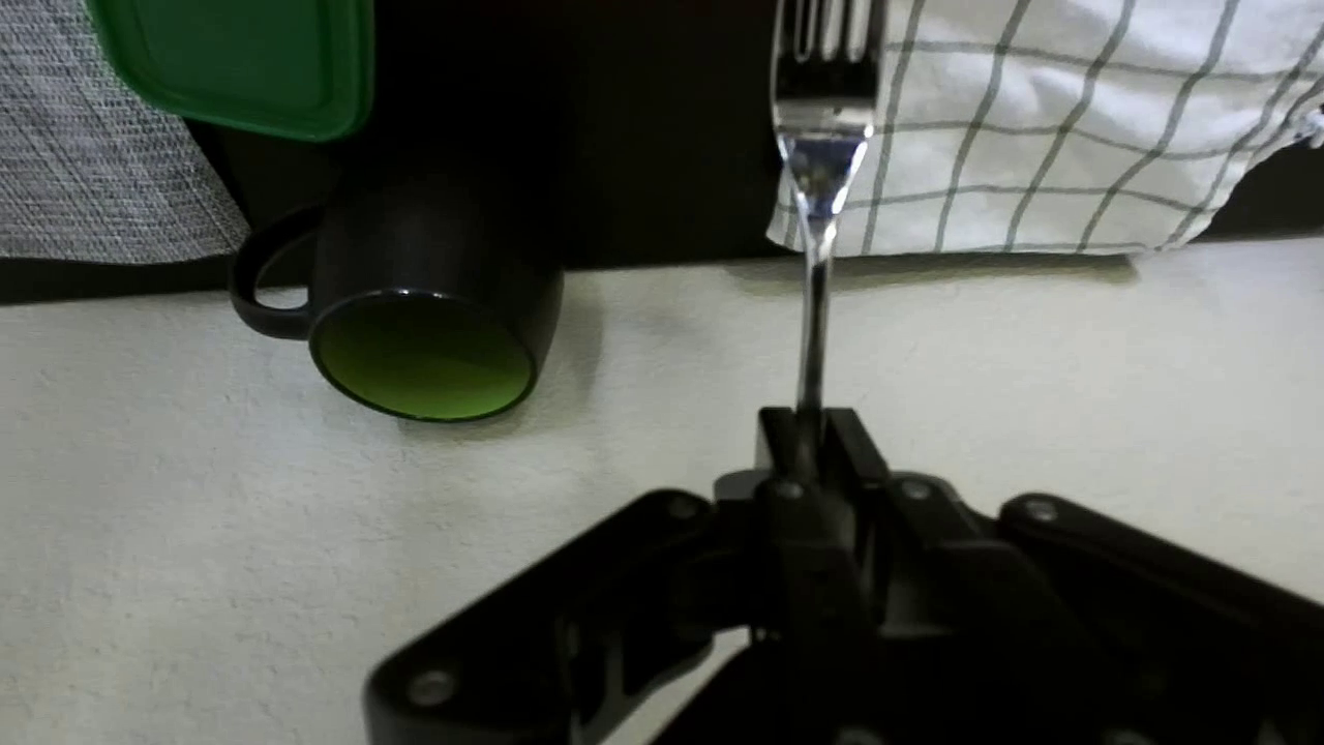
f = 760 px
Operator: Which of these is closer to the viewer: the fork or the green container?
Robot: The fork is closer to the camera.
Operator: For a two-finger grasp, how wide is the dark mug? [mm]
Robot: Approximately 112 mm.
